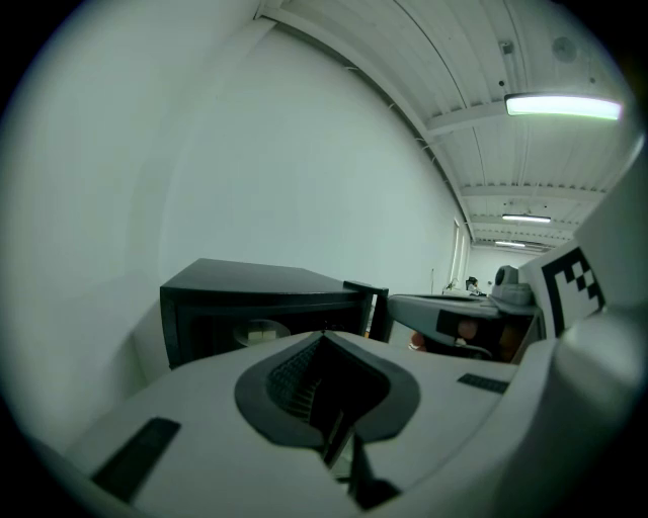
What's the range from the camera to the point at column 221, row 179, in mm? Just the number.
473
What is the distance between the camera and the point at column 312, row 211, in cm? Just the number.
71.5
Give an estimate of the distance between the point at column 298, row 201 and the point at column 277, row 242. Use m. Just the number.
0.208
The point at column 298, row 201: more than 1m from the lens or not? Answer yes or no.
no
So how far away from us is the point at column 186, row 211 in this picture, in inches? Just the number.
16.5
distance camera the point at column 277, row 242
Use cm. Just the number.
63.9
